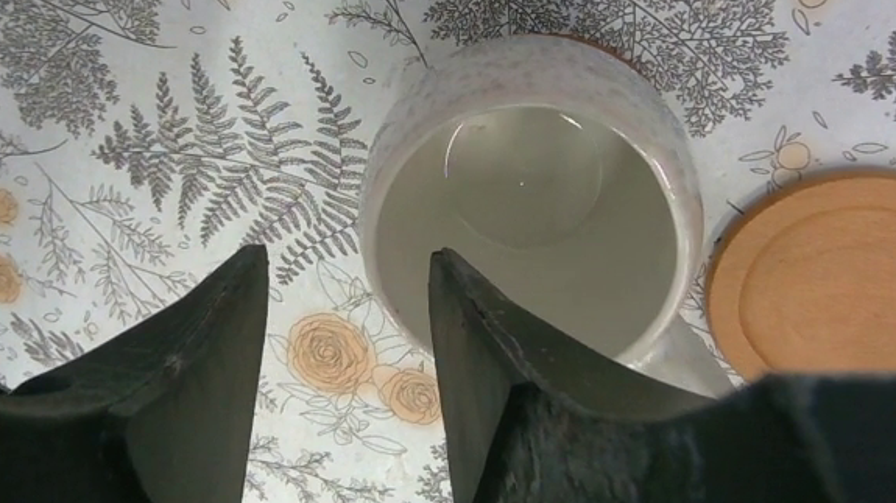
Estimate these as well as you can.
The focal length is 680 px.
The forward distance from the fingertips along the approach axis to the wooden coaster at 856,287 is 36 mm.
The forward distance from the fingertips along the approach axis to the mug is 79 mm.
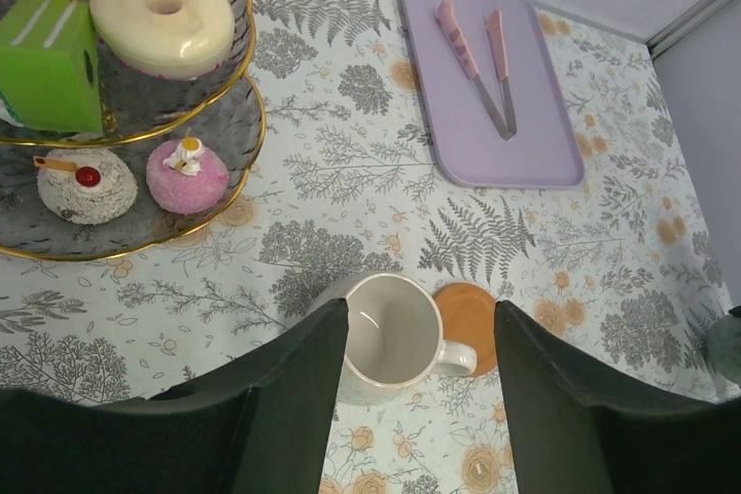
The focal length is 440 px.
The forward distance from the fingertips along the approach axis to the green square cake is 114 mm.
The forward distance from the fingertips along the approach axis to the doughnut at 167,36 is 151 mm.
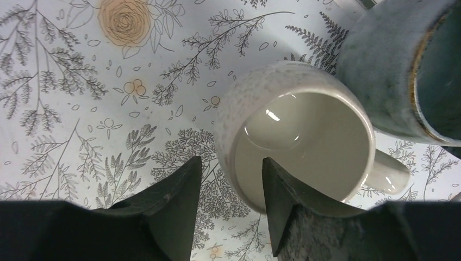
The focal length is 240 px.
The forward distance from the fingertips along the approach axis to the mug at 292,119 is 50 mm.
